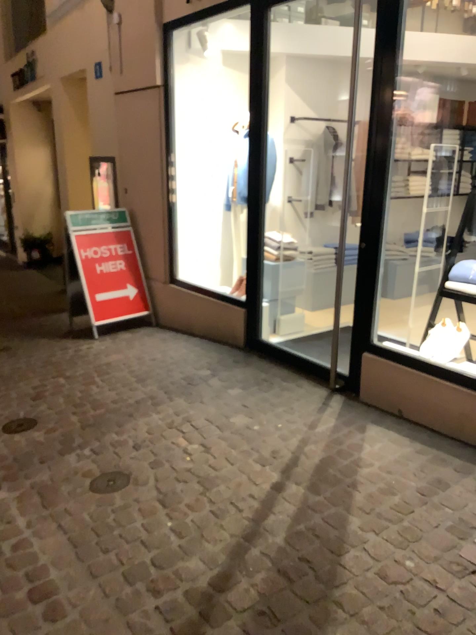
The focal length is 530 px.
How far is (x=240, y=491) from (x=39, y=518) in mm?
873

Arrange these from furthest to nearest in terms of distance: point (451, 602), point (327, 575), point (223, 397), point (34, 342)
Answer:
point (34, 342) → point (223, 397) → point (327, 575) → point (451, 602)

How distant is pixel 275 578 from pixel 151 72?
429 cm

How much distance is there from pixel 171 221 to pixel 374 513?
3.35 m

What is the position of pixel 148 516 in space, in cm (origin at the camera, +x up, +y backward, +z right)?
(-87, -226, -38)

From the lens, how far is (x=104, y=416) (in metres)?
3.22

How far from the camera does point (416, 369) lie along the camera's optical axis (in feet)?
9.79

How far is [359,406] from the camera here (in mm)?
3219

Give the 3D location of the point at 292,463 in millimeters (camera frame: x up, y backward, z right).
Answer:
(-756, -2623, 274)

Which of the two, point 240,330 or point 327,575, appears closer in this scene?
point 327,575

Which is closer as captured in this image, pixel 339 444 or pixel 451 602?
pixel 451 602

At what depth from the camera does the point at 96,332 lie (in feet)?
16.4

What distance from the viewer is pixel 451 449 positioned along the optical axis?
2.71 metres

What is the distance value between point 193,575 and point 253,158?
9.22 feet

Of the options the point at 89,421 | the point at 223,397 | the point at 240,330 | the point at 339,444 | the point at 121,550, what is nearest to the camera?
the point at 121,550

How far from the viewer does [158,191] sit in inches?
191

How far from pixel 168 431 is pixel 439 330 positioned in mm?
1715

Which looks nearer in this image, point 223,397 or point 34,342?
point 223,397

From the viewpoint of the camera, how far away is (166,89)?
15.1 feet

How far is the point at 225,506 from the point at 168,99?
3573 mm

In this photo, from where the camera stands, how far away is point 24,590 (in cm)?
186

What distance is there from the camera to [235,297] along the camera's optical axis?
440 centimetres

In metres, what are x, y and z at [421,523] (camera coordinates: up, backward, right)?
(-0.86, -2.15, 0.75)
